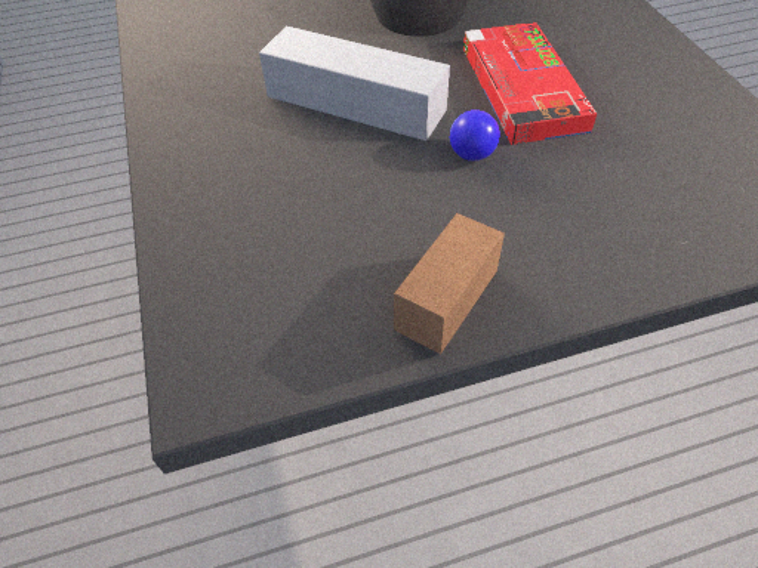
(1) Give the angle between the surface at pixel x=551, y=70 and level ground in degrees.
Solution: 0 degrees
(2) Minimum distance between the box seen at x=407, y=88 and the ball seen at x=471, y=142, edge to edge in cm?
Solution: 2 cm
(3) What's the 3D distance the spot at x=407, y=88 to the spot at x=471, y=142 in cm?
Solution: 8 cm
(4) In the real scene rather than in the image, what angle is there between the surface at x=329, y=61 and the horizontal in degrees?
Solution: 1 degree
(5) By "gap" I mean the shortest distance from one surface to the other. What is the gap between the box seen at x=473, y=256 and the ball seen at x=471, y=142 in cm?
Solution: 10 cm
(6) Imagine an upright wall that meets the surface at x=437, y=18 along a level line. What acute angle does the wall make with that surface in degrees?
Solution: 17 degrees
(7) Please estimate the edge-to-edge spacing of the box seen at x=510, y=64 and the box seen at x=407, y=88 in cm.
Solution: 4 cm
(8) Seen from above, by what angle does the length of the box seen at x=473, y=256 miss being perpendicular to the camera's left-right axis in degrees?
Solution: 35 degrees
